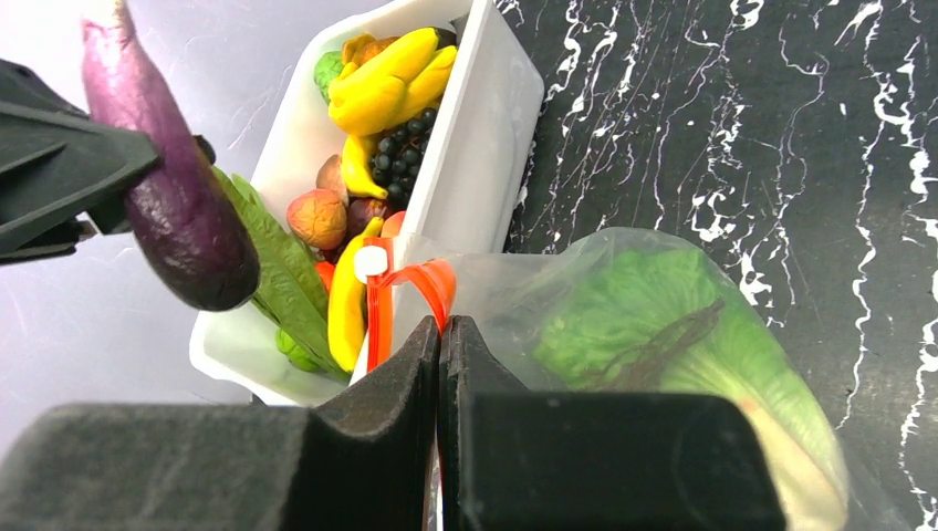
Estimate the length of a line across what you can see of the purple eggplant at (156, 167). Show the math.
Real span ~ 14.0 cm
Edge pixels: (82, 26), (230, 307)
Span in the image = sqrt((230 - 82)**2 + (307 - 26)**2) = 318 px
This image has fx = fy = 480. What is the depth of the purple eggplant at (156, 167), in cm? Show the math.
Depth = focal length * real span / span in the image = 480 * 14.0 / 318 = 21.1 cm
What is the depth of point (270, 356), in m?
0.539
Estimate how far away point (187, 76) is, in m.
0.629
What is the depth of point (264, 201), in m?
0.559
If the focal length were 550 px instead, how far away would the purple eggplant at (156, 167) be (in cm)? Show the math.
Depth = focal length * real span / span in the image = 550 * 14.0 / 318 = 24.2 cm
